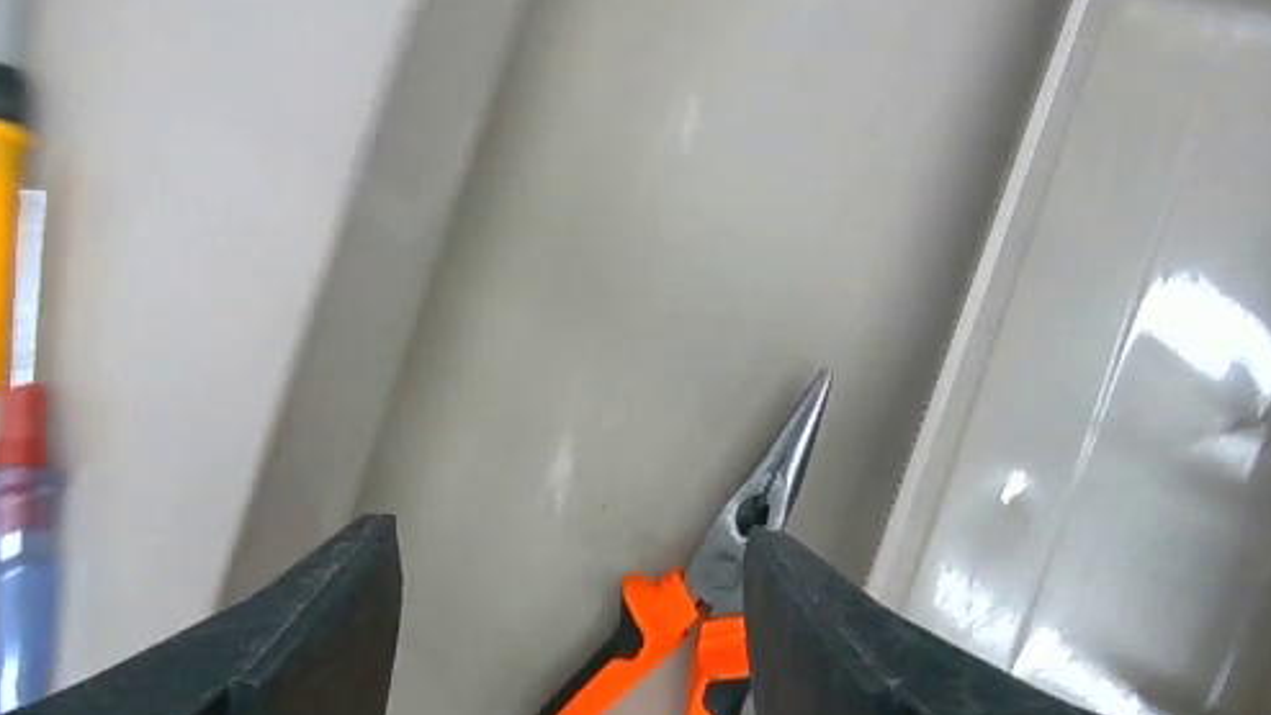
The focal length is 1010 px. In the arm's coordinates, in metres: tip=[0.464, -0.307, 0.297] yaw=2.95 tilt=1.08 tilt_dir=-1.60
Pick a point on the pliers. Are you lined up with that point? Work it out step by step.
Pliers: at (670, 608)
Spot straight below the gripper: (712, 568)
Gap right in the picture ≈ -0.011 m
Gap up in the picture ≈ -0.010 m
Picture right, in the arm's axes = (cos(yaw), sin(yaw)) = (cos(2.95), sin(2.95)) = (-0.982, 0.190)
Picture up, in the arm's axes = (-sin(yaw), cos(yaw)) = (-0.190, -0.982)
Move = gap right × picture right + gap up × picture up = -0.011 × (-0.982, 0.190) + (-0.010) × (-0.190, -0.982) = (0.013, 0.008) m
Goal = tip + move = (0.464, -0.307) + (0.013, 0.008) = (0.477, -0.299) m
Length of the move = √(0.013² + 0.008²) = 0.015 m
Lined up (within 0.02 m)? 0.015 < 0.02, so yes
